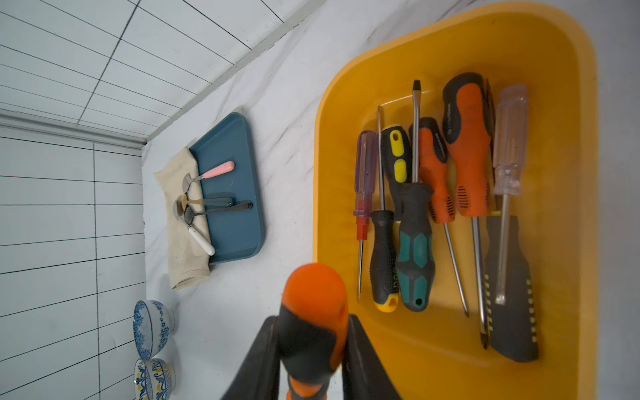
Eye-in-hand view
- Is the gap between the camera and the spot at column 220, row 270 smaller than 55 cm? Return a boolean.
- True
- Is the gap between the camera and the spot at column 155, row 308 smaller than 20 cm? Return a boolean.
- False
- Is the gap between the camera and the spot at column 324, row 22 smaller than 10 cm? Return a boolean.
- False
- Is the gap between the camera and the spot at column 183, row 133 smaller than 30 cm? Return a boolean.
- False
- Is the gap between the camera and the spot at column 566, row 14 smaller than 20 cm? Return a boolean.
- True
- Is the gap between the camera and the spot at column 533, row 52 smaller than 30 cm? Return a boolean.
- True
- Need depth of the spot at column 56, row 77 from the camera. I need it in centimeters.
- 42.1 cm
